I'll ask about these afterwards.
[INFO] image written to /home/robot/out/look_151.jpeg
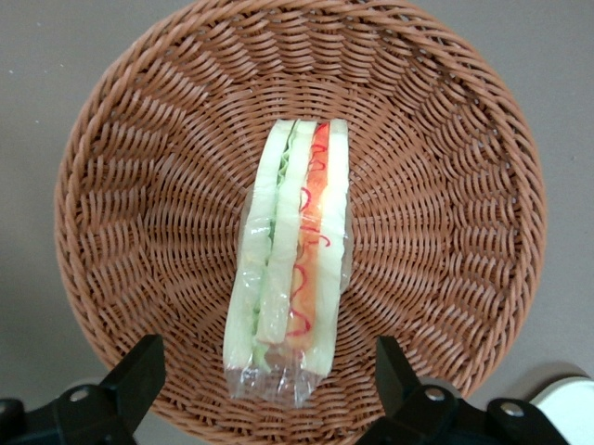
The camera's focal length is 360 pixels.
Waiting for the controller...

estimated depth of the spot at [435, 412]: 9.7 cm
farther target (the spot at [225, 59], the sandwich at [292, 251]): the spot at [225, 59]
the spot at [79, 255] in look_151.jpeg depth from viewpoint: 22.2 cm
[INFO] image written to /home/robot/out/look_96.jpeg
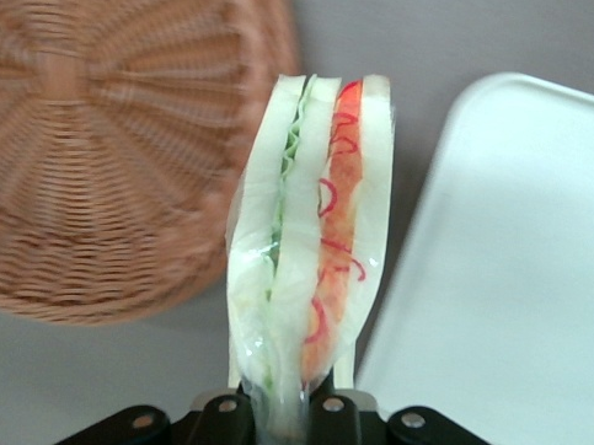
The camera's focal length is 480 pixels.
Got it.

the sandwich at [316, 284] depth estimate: 13.4 cm
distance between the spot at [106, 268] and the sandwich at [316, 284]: 22.7 cm
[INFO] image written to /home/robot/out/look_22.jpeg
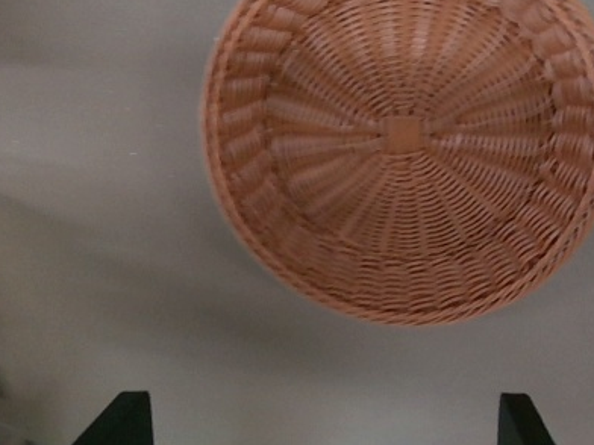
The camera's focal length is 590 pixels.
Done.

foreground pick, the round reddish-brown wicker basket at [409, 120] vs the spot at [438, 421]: the round reddish-brown wicker basket at [409, 120]
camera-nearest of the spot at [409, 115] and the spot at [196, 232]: the spot at [409, 115]
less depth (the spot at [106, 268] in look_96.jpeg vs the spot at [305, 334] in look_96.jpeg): the spot at [305, 334] in look_96.jpeg
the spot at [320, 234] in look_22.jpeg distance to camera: 49.0 cm
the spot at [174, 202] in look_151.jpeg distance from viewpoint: 25.3 cm
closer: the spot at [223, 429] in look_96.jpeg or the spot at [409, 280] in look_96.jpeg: the spot at [223, 429] in look_96.jpeg
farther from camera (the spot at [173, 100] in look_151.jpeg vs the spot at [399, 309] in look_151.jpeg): the spot at [399, 309] in look_151.jpeg
